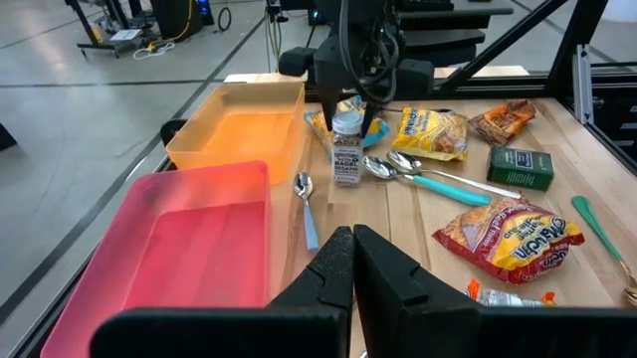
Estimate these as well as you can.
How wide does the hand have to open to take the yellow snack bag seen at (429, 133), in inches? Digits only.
4.2
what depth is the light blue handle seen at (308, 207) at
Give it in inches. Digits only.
18.3
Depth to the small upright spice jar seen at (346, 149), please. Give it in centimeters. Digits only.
45.0
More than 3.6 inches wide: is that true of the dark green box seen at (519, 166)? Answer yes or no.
No.
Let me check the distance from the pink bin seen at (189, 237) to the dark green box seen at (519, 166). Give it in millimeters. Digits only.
476
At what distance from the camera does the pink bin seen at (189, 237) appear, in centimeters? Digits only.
44.4
